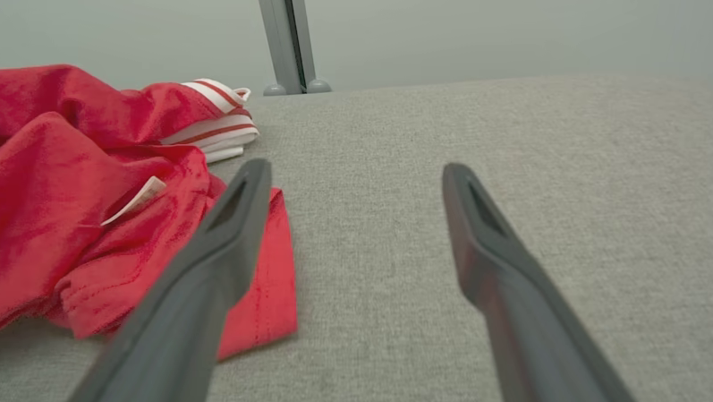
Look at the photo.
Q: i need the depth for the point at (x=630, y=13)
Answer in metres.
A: roughly 0.592 metres
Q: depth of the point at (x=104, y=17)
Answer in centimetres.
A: roughly 62.4 centimetres
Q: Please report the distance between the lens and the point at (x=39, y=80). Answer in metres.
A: roughly 0.219 metres
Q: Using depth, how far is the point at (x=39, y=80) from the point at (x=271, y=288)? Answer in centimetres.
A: roughly 16.4 centimetres
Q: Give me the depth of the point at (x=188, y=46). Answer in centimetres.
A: roughly 65.0 centimetres
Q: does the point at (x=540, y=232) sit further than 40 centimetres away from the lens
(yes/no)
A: no
